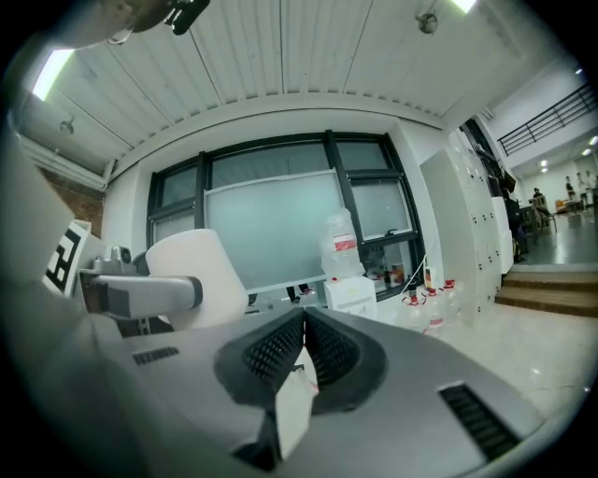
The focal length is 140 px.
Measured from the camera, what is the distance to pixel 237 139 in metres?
1.415

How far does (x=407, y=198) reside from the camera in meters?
1.500

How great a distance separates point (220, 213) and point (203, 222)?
215 mm

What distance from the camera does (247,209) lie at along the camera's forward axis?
1460 mm

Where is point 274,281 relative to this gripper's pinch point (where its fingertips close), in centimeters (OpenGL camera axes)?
(-30.9, -39.4, -131.6)

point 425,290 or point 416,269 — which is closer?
point 425,290

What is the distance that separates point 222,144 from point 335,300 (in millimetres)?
2047

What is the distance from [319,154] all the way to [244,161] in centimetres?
96.3

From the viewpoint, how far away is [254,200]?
4.828 feet

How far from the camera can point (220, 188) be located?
1.463 metres

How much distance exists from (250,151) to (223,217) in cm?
92.2

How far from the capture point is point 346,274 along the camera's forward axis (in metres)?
0.894

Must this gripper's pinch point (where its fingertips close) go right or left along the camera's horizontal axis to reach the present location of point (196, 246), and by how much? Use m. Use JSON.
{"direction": "left", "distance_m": 0.089}

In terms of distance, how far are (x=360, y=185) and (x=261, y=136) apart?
134.0 cm

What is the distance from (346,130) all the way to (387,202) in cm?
107.7

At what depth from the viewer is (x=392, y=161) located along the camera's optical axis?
161.9cm

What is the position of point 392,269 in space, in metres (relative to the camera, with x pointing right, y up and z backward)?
(1.237, -0.429, -1.771)

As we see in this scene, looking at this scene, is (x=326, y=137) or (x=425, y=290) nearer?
(x=425, y=290)

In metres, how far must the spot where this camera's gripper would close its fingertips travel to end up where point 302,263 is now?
1.361

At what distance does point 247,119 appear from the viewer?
1192mm

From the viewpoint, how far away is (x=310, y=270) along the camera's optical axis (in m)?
1.452

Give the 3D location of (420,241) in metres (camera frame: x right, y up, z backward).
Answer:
(1.419, -0.031, -1.455)

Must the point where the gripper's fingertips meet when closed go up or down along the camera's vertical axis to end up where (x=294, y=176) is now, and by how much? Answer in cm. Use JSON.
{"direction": "up", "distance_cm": 75.3}

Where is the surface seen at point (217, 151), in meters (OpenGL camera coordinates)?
(-1.116, 1.116, -1.469)
